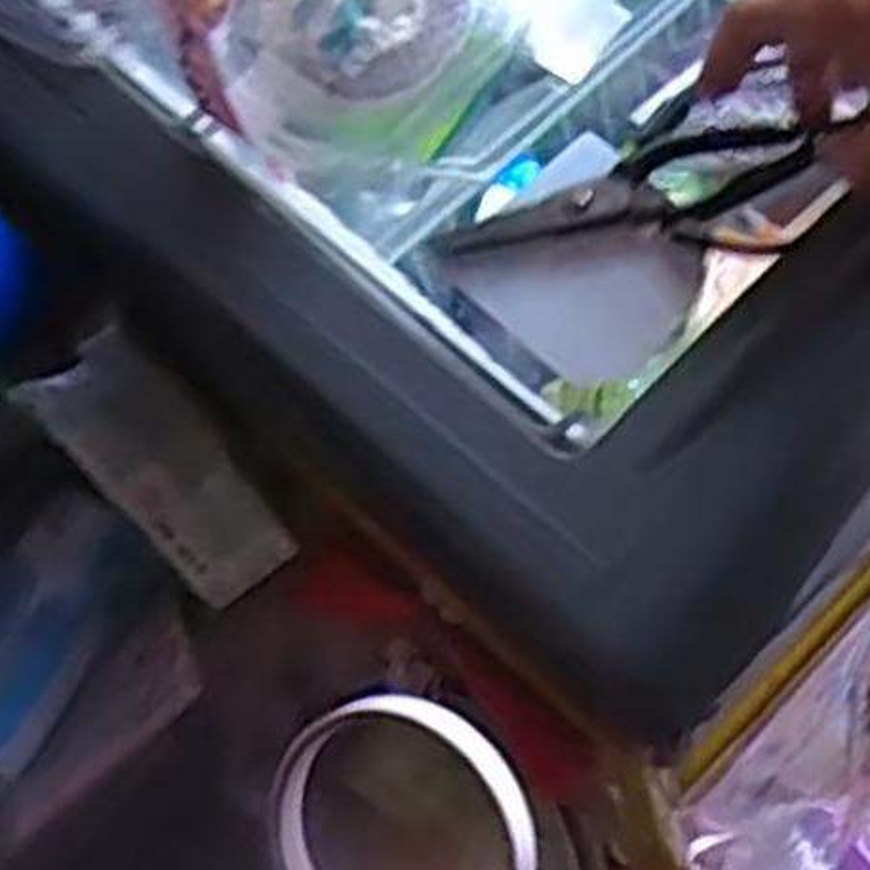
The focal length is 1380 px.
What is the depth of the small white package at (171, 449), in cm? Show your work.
Endpoints: (79, 347), (282, 566)
Real size ≈ 12.7 cm
Apparent size = √((282 - 79)² + (566 - 347)²) = 299 px
Depth = focal length · real size / apparent size = 1380 · 12.7 / 299 = 58.6 cm
